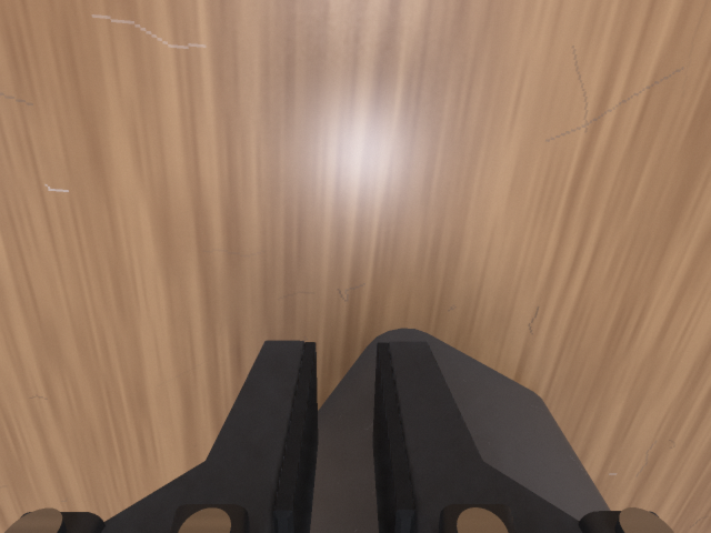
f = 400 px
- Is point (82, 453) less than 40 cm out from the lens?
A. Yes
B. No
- A.
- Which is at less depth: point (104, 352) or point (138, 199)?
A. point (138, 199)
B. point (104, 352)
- A.
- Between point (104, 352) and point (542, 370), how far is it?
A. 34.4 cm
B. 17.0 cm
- B.
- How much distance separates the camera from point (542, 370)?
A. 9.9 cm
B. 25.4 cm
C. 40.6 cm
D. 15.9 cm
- D.
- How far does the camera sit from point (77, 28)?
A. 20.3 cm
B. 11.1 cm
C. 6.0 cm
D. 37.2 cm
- B.
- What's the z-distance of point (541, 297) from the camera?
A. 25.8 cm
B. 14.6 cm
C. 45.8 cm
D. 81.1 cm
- B.
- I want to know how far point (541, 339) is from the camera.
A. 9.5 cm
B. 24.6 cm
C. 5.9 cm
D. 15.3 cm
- D.
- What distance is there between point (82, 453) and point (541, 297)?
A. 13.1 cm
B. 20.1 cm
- B.
